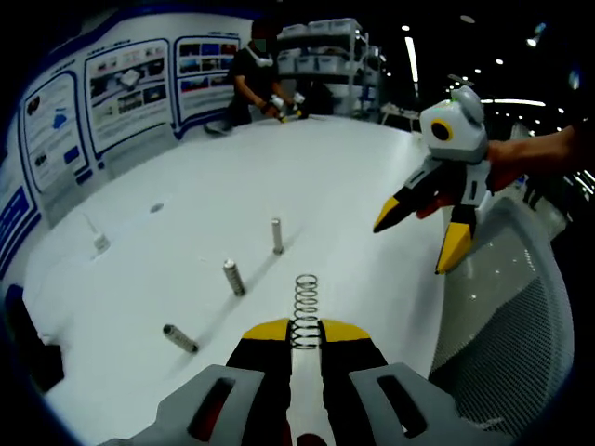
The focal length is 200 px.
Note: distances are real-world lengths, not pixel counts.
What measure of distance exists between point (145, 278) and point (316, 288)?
0.873 feet

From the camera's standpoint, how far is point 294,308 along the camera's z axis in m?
0.22

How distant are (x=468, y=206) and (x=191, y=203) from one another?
48.1 cm

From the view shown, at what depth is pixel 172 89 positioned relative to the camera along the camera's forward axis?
1341 millimetres

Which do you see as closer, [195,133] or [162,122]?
[162,122]

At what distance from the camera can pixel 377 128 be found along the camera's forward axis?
121.2cm

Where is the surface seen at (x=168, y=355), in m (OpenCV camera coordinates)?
(-0.153, 0.149, 0.155)

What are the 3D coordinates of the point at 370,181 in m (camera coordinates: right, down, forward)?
(0.183, -0.121, 0.488)

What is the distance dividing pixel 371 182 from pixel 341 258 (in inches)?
11.30

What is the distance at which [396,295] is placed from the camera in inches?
9.09

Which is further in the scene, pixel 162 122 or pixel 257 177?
pixel 162 122

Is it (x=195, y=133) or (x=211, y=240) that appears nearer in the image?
(x=211, y=240)

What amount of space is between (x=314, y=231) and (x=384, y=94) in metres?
5.68

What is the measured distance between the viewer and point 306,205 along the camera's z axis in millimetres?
390

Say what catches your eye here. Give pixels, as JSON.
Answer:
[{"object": "small coiled steel spring", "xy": [305, 299]}]

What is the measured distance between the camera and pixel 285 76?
80.16 inches

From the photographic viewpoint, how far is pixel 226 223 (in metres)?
0.34

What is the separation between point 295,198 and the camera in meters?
0.41
